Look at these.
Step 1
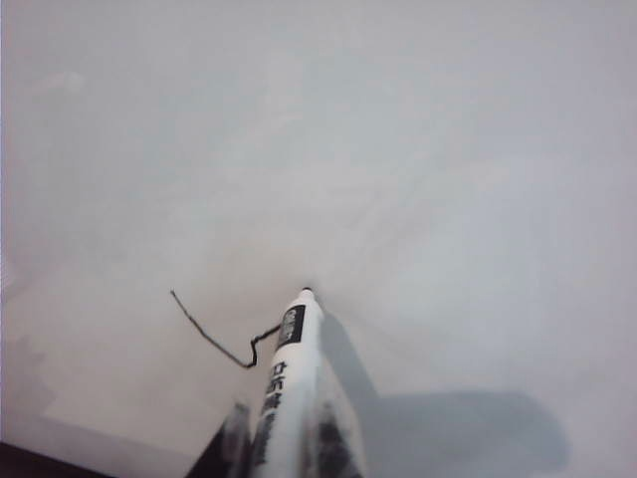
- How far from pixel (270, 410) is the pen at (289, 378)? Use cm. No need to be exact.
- About 1 centimetre apart.
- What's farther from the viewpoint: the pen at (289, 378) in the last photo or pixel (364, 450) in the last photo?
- Pixel (364, 450) in the last photo, by depth.
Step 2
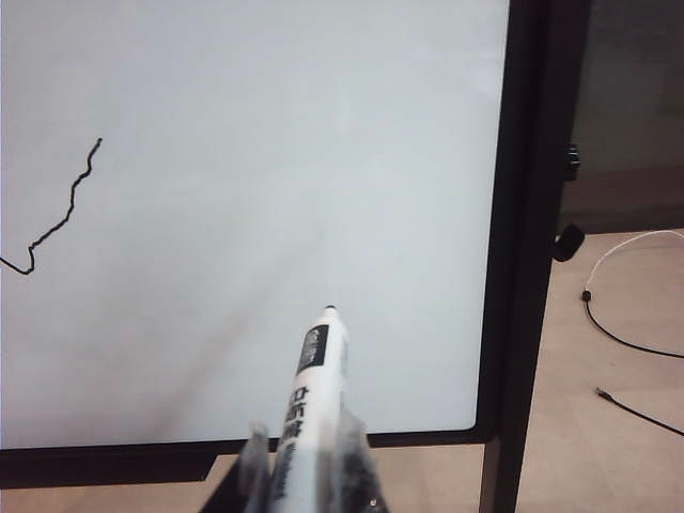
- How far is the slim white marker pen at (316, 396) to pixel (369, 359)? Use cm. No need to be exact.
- ~25 centimetres
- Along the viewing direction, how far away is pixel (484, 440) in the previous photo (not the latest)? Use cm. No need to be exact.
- Looks like 20 centimetres.
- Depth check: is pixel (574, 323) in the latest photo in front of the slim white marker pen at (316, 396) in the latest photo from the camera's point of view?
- no
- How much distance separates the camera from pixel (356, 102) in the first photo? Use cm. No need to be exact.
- Estimated at 15 centimetres.
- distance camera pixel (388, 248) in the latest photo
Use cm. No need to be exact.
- Roughly 31 centimetres from the viewpoint.
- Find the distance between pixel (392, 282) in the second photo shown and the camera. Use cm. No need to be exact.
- It's 33 centimetres away.
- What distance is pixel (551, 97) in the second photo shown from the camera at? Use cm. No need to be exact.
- Its depth is about 25 centimetres.
